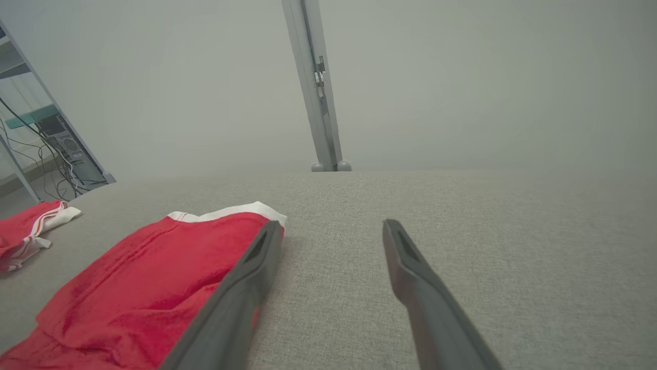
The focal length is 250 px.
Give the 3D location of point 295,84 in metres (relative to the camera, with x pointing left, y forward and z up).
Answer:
(0.073, 0.608, 0.294)

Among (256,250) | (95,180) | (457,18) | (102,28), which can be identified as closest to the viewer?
(256,250)

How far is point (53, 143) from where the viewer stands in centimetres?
147.5

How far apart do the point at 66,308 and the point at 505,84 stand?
0.699 meters

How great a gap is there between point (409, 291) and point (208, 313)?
0.057 metres

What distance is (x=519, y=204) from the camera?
0.880 feet

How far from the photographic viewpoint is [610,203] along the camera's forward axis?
0.250 meters

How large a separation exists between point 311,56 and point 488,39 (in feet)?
1.162

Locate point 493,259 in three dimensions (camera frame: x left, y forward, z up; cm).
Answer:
(-14.3, 21.4, -4.5)

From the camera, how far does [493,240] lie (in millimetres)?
231

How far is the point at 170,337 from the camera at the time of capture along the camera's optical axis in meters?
0.170

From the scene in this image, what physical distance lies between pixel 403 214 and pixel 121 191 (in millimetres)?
548

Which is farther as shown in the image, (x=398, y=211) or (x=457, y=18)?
(x=457, y=18)

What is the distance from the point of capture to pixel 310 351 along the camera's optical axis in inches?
6.98

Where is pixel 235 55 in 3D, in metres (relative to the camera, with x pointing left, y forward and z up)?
(0.218, 0.604, 0.363)

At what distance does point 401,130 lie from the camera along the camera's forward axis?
1.989ft

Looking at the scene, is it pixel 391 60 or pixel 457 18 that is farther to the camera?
pixel 391 60

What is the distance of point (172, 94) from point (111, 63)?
0.205 m

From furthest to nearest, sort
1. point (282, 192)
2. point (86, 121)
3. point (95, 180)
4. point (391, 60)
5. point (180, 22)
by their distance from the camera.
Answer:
point (95, 180)
point (86, 121)
point (180, 22)
point (391, 60)
point (282, 192)

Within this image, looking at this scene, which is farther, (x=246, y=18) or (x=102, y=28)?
(x=102, y=28)

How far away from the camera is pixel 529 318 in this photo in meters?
0.170

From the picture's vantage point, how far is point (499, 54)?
45.9 cm

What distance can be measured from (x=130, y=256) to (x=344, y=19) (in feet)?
1.802
